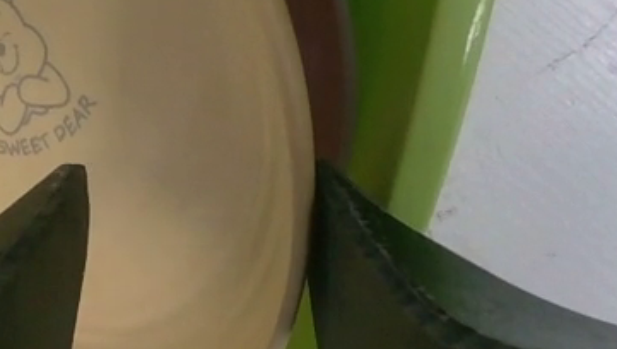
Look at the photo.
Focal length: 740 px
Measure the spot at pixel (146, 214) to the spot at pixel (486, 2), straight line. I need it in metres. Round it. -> 0.10 m
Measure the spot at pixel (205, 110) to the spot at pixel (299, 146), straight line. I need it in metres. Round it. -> 0.03 m
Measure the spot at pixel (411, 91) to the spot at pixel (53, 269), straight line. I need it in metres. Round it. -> 0.06 m
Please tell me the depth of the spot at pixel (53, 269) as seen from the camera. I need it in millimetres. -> 107 mm
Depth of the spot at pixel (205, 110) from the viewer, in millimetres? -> 162 mm
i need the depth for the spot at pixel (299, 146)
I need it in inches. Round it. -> 5 in
